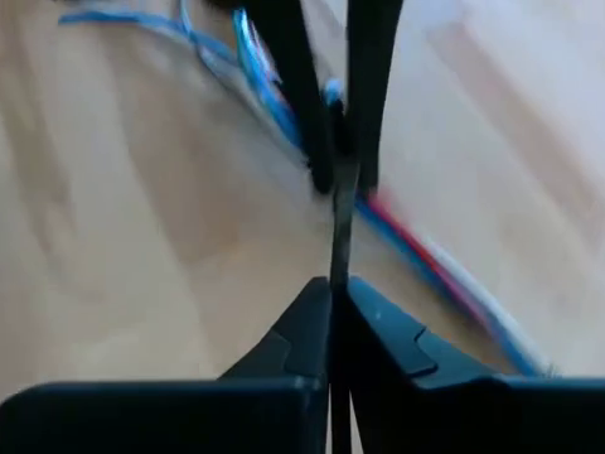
How far away does the spot at pixel (284, 51) sit from the point where this was shot, in cm? Format: JSON
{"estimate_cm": 10.2}

How far does the camera sit from the spot at pixel (315, 314), in cm? Format: JSON
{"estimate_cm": 7.9}

Report the depth value at the spot at pixel (226, 193). I need it in cm. Format: JSON
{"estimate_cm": 17.2}

Is the spot at pixel (524, 47) farther from the camera than the spot at pixel (512, 310)? Format: JSON
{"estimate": true}

From the camera, how far is the spot at pixel (274, 318), in cm? Format: JSON
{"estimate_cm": 15.5}

I'm wondering how far the spot at pixel (512, 310) is from the spot at pixel (226, 193). I need it in cm. Format: JSON
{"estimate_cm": 13.0}

